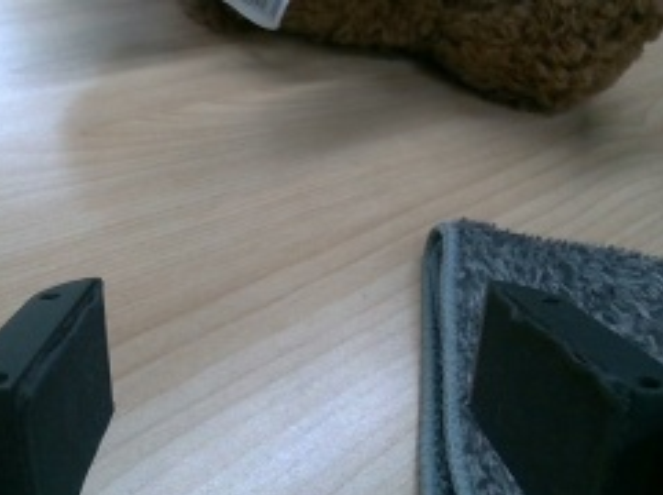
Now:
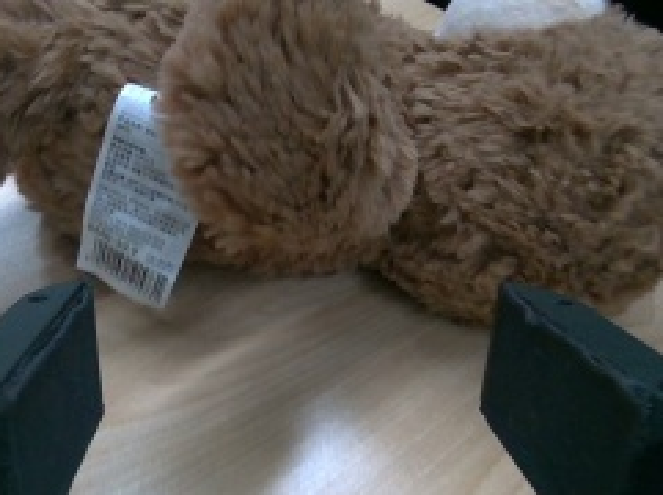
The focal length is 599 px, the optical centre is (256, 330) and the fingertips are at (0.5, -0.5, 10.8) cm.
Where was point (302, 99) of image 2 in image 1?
out of view
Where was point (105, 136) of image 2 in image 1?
out of view
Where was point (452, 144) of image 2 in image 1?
out of view
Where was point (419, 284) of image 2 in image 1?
[460, 45]
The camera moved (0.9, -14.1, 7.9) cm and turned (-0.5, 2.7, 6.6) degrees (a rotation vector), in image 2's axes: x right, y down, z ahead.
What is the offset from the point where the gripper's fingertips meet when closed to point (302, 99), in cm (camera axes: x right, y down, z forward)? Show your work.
Same point in image 1: out of view, so can't triangulate
Estimated depth ≈ 13.4 cm
Right of the camera = (x − centre x) × depth / focal length = (302 − 256) × 13.4 / 599 = 1.0 cm
Down from the camera = (y − centre y) × depth / focal length = (99 − 330) × 13.4 / 599 = -5.2 cm
From the fingertips = (right, down, depth) − fingertips = (1.0, -5.2, 13.4) − (0.5, -0.5, 10.8) = (0.5, -4.7, 2.6) cm
Is that point where the fingertips would close? no
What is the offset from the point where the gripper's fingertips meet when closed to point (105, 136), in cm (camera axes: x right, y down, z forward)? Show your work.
Same point in image 1: out of view, so can't triangulate
Estimated depth ≈ 18.0 cm
Right of the camera = (x − centre x) × depth / focal length = (105 − 256) × 18.0 / 599 = -4.5 cm
Down from the camera = (y − centre y) × depth / focal length = (136 − 330) × 18.0 / 599 = -5.8 cm
From the fingertips = (right, down, depth) − fingertips = (-4.5, -5.8, 18.0) − (0.5, -0.5, 10.8) = (-5.0, -5.3, 7.2) cm
Is that point where the fingertips would close? no
